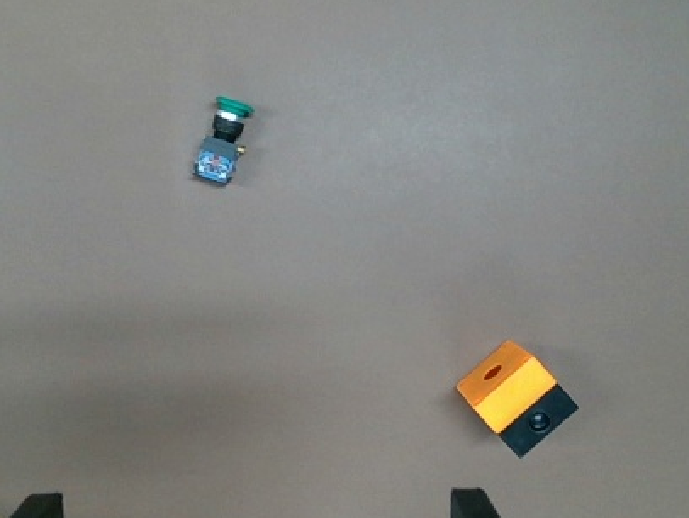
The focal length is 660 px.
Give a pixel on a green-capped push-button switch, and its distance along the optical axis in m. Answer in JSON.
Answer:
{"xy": [224, 140], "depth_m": 0.619}

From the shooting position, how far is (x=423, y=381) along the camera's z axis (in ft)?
2.206

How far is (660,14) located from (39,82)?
0.607 metres

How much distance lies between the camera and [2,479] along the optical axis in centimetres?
65.3

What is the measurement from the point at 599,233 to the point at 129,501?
551 millimetres

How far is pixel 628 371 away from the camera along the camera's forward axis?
68.5 cm

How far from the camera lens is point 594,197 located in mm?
666

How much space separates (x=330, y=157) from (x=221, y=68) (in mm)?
136

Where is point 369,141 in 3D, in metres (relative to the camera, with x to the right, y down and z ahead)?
(0.023, -0.115, 0.649)

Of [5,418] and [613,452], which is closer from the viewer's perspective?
[5,418]

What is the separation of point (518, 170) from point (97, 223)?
420 millimetres

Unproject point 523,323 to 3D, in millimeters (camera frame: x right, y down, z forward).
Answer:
(179, 65, 673)

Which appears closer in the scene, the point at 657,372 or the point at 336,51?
the point at 336,51

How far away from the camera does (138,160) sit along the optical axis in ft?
2.085

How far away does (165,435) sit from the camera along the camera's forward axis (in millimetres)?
661

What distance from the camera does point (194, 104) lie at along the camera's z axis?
2.081 feet

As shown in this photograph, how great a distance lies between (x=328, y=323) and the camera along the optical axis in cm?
66.1

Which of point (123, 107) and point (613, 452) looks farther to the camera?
point (613, 452)
